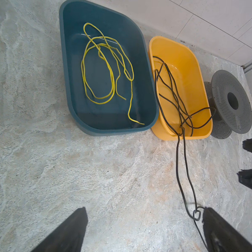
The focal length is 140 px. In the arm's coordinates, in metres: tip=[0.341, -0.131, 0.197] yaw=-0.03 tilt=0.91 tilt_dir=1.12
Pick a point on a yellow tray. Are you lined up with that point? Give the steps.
Yellow tray: at (187, 65)
Where the gripper would land if it went straight down: (93, 199)
Offset right in the image ≈ 0.229 m
Offset up in the image ≈ 0.344 m
Image right, in the arm's axes = (cos(yaw), sin(yaw)) = (cos(-0.03), sin(-0.03)) = (1.000, -0.030)
Image up, in the arm's axes = (-sin(yaw), cos(yaw)) = (0.030, 1.000)
Move = offset right · image right + offset up · image up = 0.229 · (1.000, -0.030) + 0.344 · (0.030, 1.000) = (0.239, 0.337) m
Goal = tip + move = (0.341, -0.131) + (0.239, 0.337) = (0.580, 0.206) m
Length of the move = √(0.239² + 0.337²) = 0.413 m
Lined up (within 0.02 m)? 0.413 ≥ 0.02, so no
